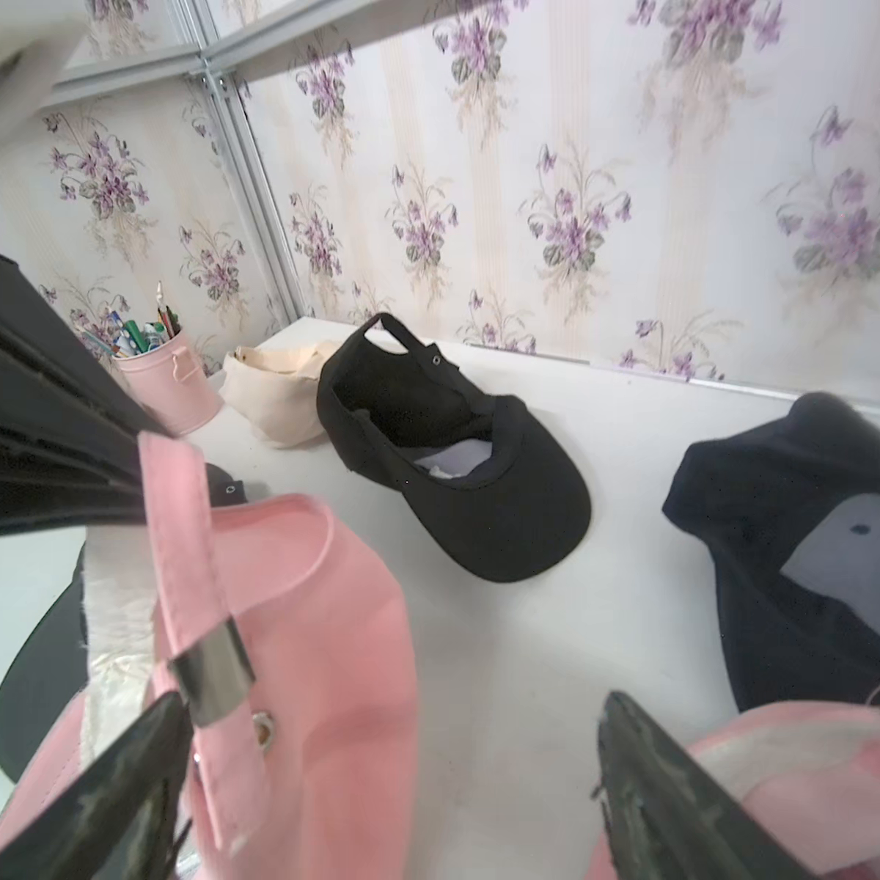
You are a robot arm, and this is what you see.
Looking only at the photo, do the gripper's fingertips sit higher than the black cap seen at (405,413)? No
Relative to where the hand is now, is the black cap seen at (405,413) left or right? Right
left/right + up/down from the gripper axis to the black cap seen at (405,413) 0.019 m to the right / 0.113 m down
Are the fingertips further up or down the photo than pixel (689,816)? Up
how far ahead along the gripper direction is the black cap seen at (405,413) 0.389 m
